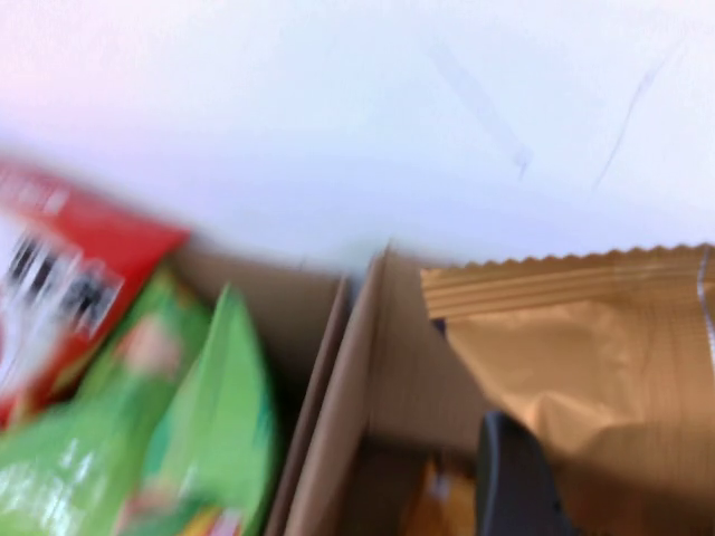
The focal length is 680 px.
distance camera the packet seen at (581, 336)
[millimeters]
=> 121 millimeters
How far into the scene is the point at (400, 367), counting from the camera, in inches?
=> 16.2 inches
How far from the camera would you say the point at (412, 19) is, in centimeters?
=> 30.1 centimeters
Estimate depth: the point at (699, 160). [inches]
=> 12.2 inches
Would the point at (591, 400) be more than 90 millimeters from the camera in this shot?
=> Yes
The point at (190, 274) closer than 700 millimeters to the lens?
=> Yes
